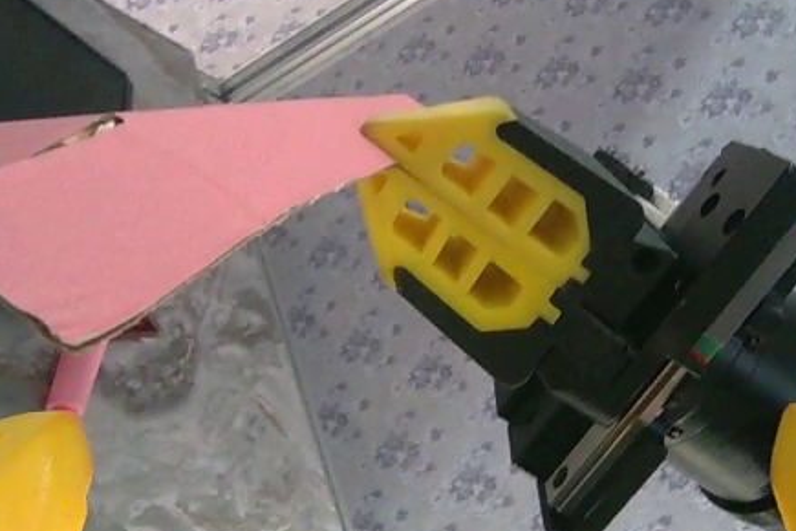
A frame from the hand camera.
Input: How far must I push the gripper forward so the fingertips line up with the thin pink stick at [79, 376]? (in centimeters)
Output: 27.5
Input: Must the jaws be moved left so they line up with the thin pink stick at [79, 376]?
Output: Yes.
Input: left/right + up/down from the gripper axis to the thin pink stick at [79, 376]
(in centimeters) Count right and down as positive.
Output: (-21.4, 22.9)
